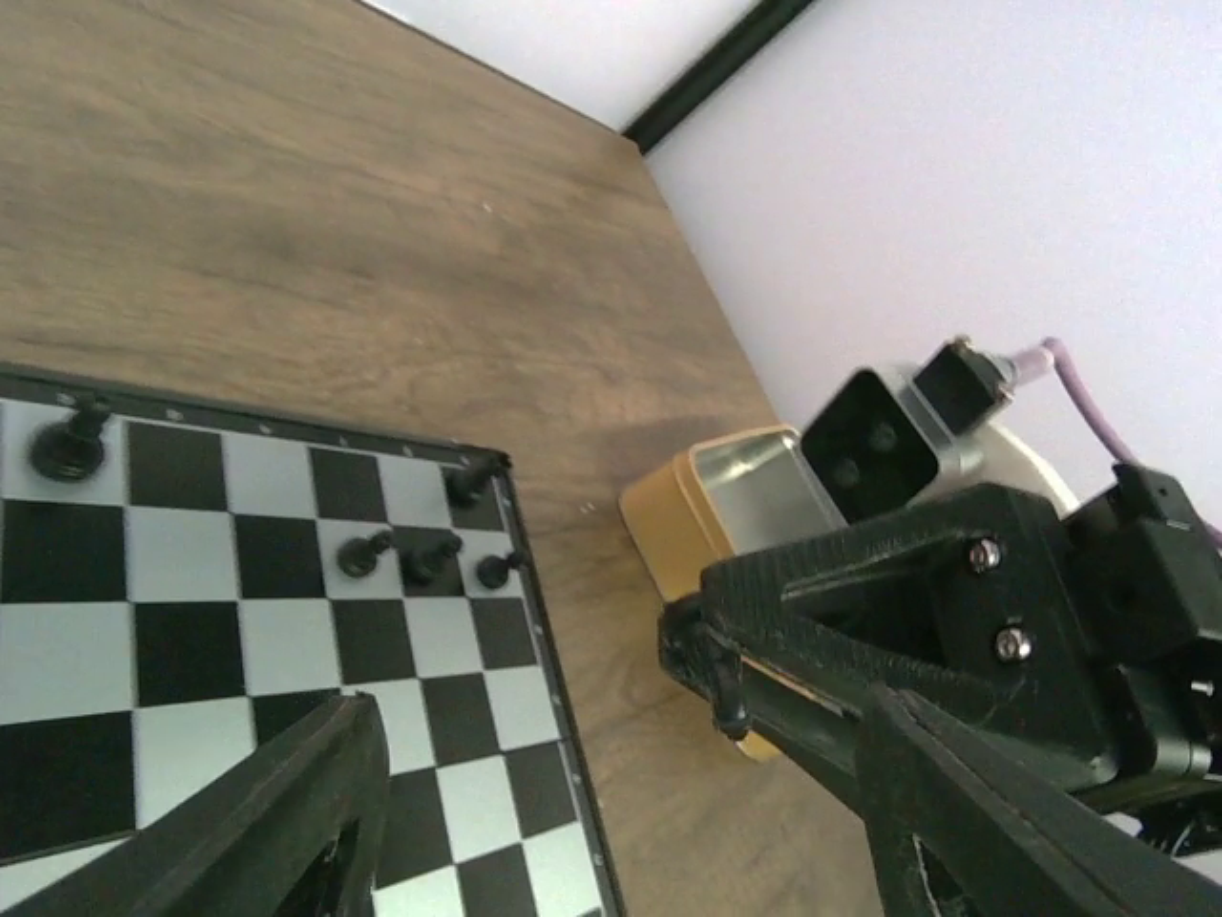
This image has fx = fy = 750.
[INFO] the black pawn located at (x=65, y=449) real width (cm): 2
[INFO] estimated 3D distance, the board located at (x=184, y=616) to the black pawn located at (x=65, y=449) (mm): 60
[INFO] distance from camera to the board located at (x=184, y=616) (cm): 23
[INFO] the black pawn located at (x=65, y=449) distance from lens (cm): 22
